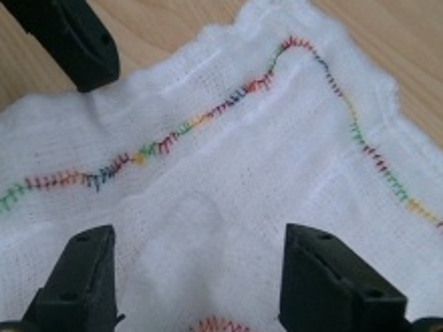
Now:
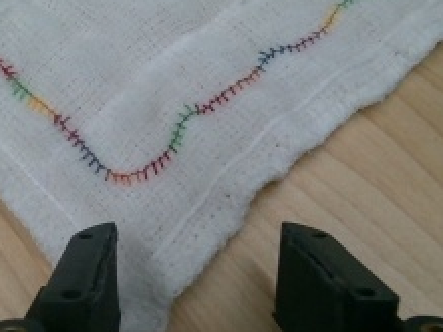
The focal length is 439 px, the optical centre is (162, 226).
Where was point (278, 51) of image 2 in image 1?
out of view
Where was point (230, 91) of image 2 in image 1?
out of view
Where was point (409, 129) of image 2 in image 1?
out of view
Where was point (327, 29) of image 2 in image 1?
out of view
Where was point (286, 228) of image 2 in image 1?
on the gripper
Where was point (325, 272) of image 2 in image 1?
on the gripper
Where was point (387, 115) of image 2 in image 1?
out of view
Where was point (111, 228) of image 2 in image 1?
on the gripper
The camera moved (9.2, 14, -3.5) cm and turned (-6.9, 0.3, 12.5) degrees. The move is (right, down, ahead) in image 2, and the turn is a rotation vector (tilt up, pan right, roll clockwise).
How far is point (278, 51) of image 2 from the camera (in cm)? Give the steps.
Match in image 1: out of view, so can't triangulate
Depth ≈ 14.1 cm
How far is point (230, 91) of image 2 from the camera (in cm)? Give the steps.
Match in image 1: out of view, so can't triangulate
Depth ≈ 13.6 cm
